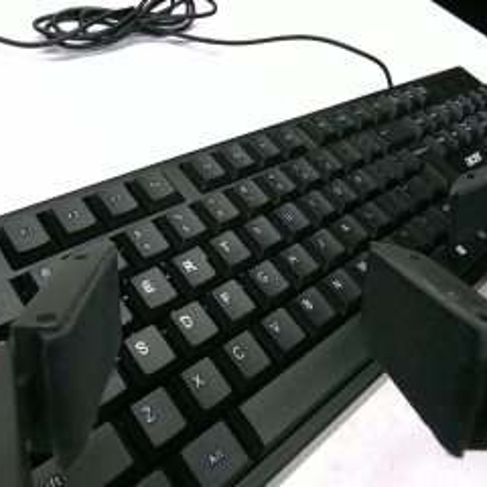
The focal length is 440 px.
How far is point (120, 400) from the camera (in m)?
0.13
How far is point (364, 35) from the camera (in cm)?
40.6
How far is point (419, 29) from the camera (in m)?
0.46
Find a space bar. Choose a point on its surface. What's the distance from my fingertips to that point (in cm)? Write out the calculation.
Where the fingertips would meet: at (247, 269), depth ~ 11.2 cm
Space bar: at (283, 404), depth ~ 14.5 cm
Ahead = object depth - fingertip depth = 14.5 - 11.2 = 3.3 cm
Right of the fingertips ~ 1.5 cm
Down from the fingertips ~ 4.7 cm
Total distance = sqrt(ahead**2 + right**2 + down**2) = sqrt(3.3**2 + 1.5**2 + 4.7**2) = 5.9 cm
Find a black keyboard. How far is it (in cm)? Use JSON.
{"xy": [240, 224], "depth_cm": 18.9}
